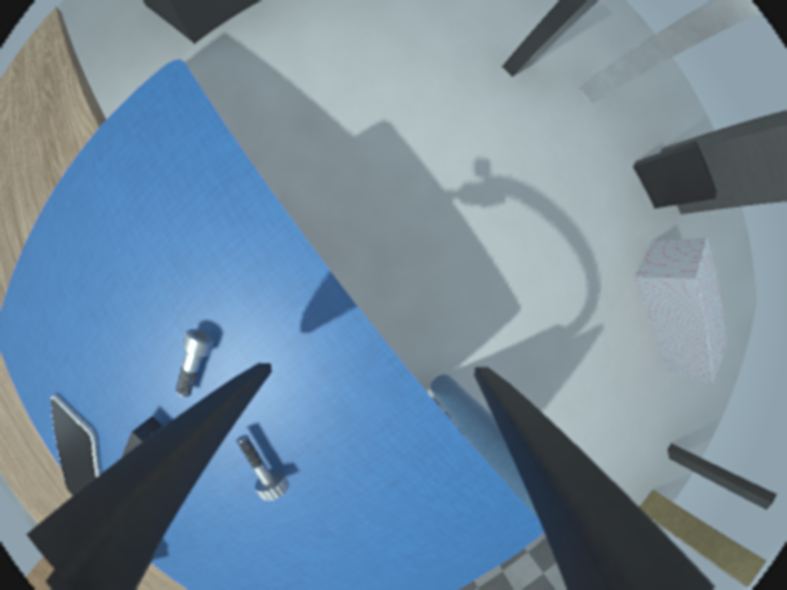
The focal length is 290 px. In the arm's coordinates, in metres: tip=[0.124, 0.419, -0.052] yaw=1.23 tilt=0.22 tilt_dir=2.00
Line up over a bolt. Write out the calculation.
Bolt: at (192, 360)
Spot straight below the gripper: (364, 349)
Gap right in the image ≈ -0.106 m
Gap up in the image ≈ -0.005 m
Image right, in the arm's axes = (cos(yaw), sin(yaw)) = (cos(1.23), sin(1.23)) = (0.334, 0.942)
Image up, in the arm's axes = (-sin(yaw), cos(yaw)) = (-0.942, 0.334)
Move = gap right × image right + gap up × image up = -0.106 × (0.334, 0.942) + (-0.005) × (-0.942, 0.334) = (-0.031, -0.102) m
New position = tip + move = (0.124, 0.419) + (-0.031, -0.102) = (0.093, 0.317) m
Length of the move = √((-0.031)² + (-0.102)²) = 0.107 m
Lined up before the move (within 0.02 m)? 0.107 ≥ 0.02, so no
